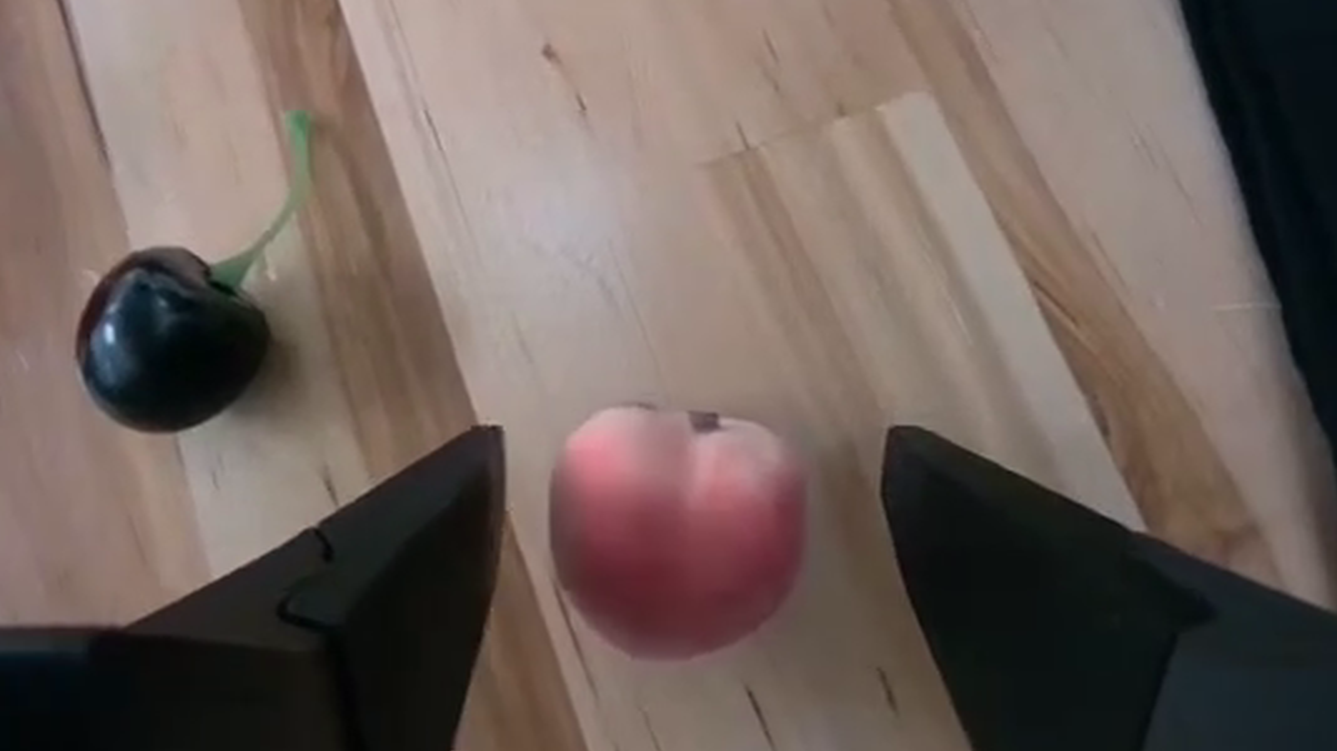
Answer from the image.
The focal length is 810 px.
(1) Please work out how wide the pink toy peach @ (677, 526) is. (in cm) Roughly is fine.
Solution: about 3 centimetres
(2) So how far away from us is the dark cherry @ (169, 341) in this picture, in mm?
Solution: about 106 millimetres
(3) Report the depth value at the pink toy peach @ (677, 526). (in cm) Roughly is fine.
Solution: about 9 centimetres
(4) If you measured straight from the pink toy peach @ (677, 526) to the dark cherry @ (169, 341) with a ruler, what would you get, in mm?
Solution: about 70 millimetres
